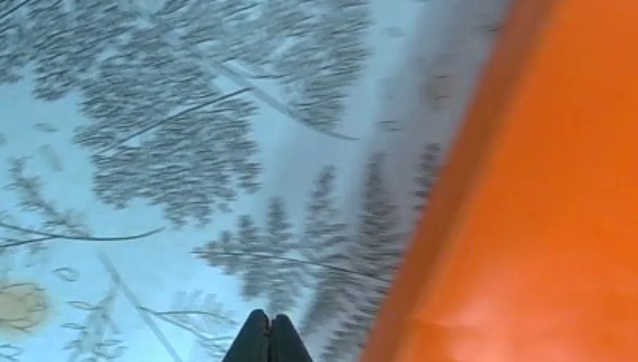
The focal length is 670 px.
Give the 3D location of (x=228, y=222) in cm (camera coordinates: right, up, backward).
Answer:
(-3.1, -1.4, -22.4)

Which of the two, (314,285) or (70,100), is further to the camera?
(314,285)

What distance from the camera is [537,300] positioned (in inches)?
7.34

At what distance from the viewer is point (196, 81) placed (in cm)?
21.5

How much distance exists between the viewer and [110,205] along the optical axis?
0.216 meters

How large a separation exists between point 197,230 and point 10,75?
0.249ft

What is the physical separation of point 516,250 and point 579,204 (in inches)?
0.87

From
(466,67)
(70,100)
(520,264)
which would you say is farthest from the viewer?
(466,67)

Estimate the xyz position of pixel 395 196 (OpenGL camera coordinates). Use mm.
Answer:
(26, -6, -233)

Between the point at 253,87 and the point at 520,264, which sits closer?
the point at 520,264

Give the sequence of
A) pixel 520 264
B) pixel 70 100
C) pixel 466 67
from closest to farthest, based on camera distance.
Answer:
pixel 520 264
pixel 70 100
pixel 466 67

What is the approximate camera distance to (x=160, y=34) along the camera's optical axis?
0.211 m

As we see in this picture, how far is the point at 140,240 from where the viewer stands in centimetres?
21.9

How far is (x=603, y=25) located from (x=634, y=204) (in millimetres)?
49

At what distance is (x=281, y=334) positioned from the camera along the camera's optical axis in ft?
0.433

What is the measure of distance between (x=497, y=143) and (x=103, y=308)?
0.450ft

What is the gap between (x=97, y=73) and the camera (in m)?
0.209

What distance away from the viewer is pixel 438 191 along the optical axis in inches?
8.75

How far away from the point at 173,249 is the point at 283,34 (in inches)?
3.10

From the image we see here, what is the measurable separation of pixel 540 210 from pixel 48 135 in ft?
0.492

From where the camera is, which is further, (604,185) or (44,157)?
(44,157)

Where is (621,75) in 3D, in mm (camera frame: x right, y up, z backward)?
(81, 28, -188)

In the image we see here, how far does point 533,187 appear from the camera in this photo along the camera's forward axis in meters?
0.186
